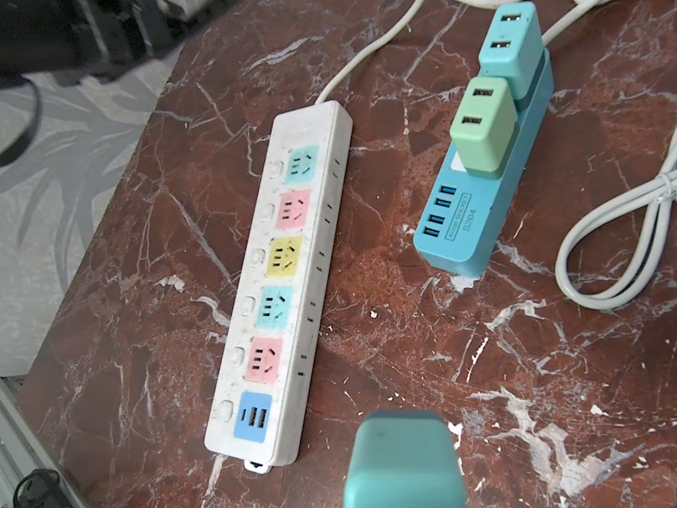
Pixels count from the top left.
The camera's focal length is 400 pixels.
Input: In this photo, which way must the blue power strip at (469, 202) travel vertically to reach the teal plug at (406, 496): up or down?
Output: Down
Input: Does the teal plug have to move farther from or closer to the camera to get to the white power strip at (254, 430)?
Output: Farther
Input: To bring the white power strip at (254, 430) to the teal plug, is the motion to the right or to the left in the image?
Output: Right
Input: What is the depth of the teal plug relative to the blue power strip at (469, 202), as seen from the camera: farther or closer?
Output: Closer
